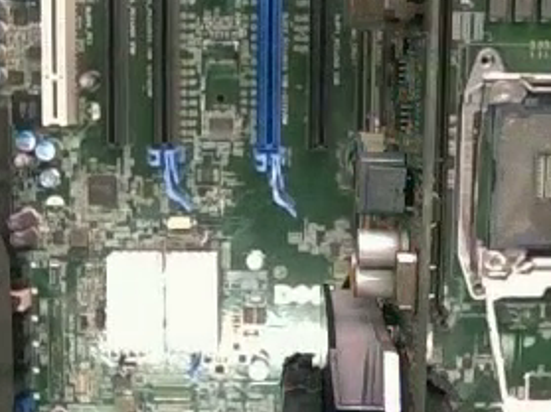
The estimated depth of pixel (204, 271) from the camera is 31.7 cm.
As the crow flies, pixel (135, 4) to pixel (192, 36) is 2.6 cm.
Pixel (178, 85) sits 30.9 cm from the camera.
The depth of pixel (30, 196) is 31.9 cm.
Taking depth into account, pixel (204, 271) and pixel (115, 300) are 3.7 cm apart.
In this image, the depth of pixel (115, 300) is roughly 31.8 cm.
The estimated distance from pixel (297, 229) to pixel (30, 196) is 10.8 cm.
Relative to the camera, pixel (297, 229) sits at a depth of 31.9 cm.
